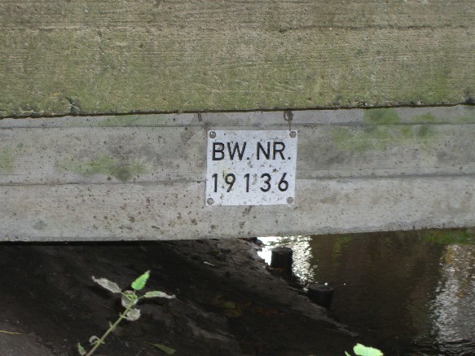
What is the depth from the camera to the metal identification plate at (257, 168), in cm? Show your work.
Opposite edges: (206, 168), (296, 168)
Real span across the view ≈ 20.5 cm
Span in the image = 296 - 206 = 90 px
Focal length ≈ 1300 px
Distance from the camera = focal length · real span / span in the image = 1300 · 20.5 / 90 = 296.1 cm
